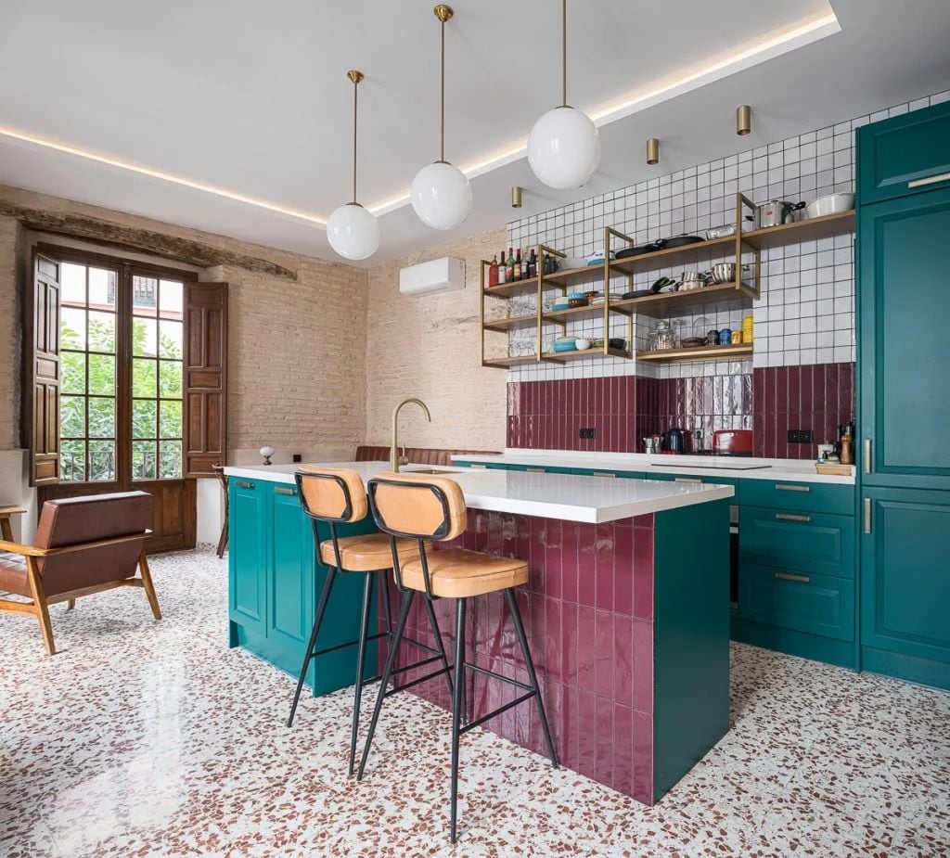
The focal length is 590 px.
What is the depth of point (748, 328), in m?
4.012
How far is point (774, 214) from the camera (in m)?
3.639
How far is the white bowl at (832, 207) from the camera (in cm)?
339.8
